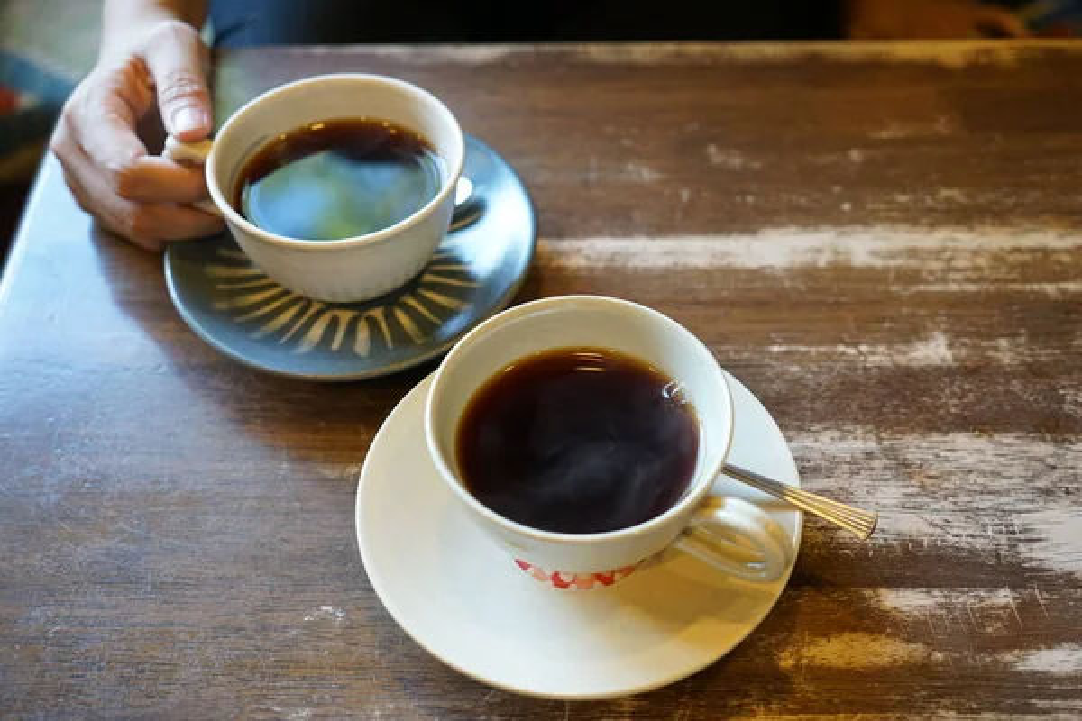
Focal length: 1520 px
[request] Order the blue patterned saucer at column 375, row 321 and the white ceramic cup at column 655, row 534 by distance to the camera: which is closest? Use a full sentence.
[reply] Looking at the blue patterned saucer at column 375, row 321 and the white ceramic cup at column 655, row 534, the camera sits closer to the white ceramic cup.
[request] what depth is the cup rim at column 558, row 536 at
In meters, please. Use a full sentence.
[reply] The z-distance from the camera to the cup rim at column 558, row 536 is 0.457 metres.
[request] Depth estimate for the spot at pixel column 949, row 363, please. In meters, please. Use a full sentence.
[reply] The camera sees the spot at pixel column 949, row 363 at a depth of 0.588 metres.
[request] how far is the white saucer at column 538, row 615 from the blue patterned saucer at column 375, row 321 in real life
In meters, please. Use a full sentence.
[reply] The white saucer at column 538, row 615 lies at a distance from the blue patterned saucer at column 375, row 321 of about 0.153 metres.
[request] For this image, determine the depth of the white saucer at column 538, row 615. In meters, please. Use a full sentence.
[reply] From the viewpoint of this photo, the white saucer at column 538, row 615 is 0.493 metres away.
